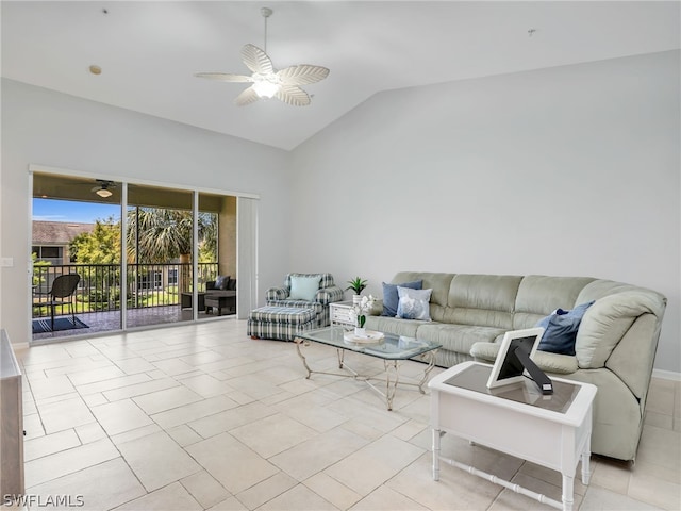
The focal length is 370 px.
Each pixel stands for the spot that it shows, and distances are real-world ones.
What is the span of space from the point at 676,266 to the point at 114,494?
497 cm

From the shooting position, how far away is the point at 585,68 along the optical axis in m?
4.15

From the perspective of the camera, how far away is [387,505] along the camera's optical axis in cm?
188

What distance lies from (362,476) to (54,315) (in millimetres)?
5399

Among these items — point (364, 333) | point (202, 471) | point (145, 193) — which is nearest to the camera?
point (202, 471)

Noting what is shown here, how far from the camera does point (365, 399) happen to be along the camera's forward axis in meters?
3.22

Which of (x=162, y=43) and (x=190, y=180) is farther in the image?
(x=190, y=180)

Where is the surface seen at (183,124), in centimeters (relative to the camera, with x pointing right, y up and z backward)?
(-254, 213, -601)

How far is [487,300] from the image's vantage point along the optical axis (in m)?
4.32

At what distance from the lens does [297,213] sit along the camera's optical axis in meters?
7.38

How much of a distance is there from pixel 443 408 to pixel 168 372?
3002mm

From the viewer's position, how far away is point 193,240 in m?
6.44

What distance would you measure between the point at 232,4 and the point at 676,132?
461 cm

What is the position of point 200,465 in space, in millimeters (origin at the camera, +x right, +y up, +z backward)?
(-836, -1256, -2221)

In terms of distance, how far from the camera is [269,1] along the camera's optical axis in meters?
3.70

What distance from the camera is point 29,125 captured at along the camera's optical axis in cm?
469

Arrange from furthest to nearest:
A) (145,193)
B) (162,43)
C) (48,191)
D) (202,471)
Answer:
1. (145,193)
2. (48,191)
3. (162,43)
4. (202,471)

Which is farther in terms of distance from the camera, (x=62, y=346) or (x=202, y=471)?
(x=62, y=346)

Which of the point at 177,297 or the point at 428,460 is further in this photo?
the point at 177,297

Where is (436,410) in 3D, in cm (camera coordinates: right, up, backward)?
(54, -87, -208)

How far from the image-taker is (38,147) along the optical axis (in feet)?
15.6

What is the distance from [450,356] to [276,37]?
4034 mm

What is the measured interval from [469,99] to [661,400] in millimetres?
3930
